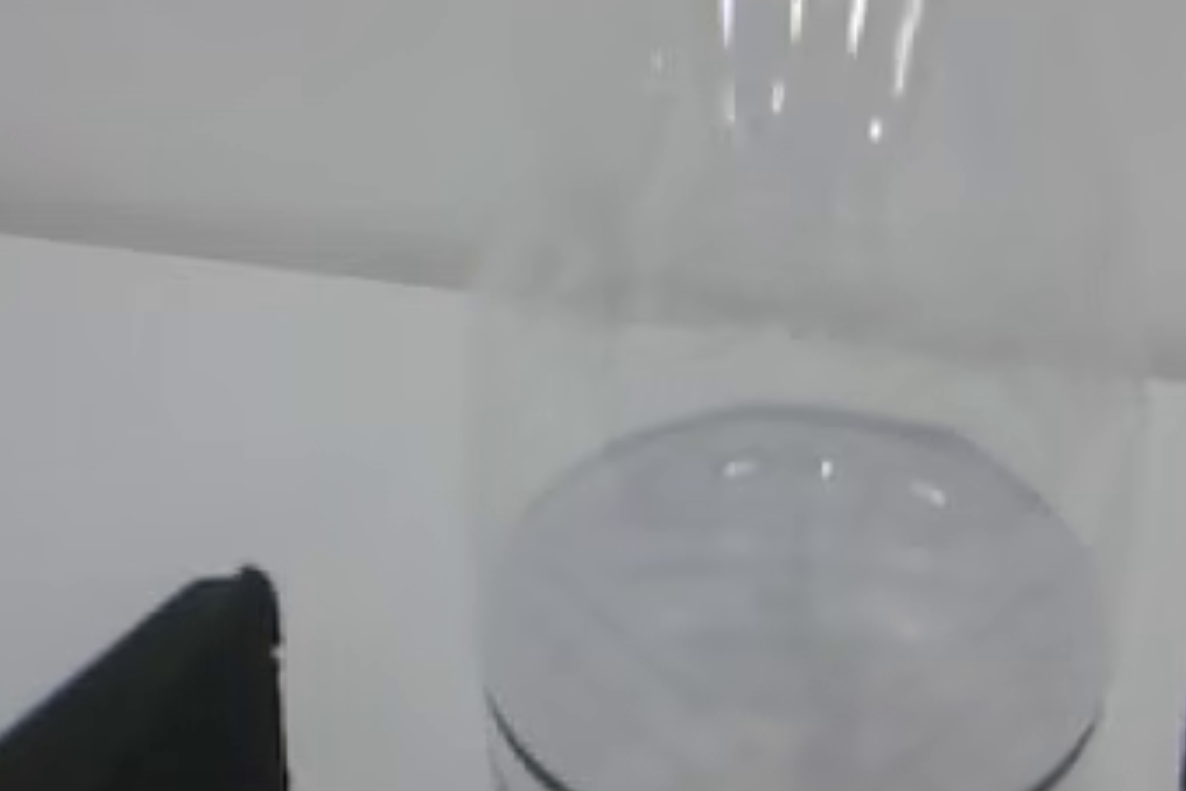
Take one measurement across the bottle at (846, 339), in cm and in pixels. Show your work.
Real span ≈ 17.2 cm
Edges: (474, 339), (1135, 339)
Apparent span = 1135 − 474 = 661 px
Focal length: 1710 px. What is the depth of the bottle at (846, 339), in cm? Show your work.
Depth = focal length × real span / apparent span = 1710 × 17.2 / 661 = 44.5 cm
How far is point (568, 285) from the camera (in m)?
0.47
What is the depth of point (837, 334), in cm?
45.3
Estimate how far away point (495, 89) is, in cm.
44.5
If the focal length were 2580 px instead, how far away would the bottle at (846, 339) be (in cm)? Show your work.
Depth = focal length × real span / apparent span = 2580 × 17.2 / 661 = 67.1 cm
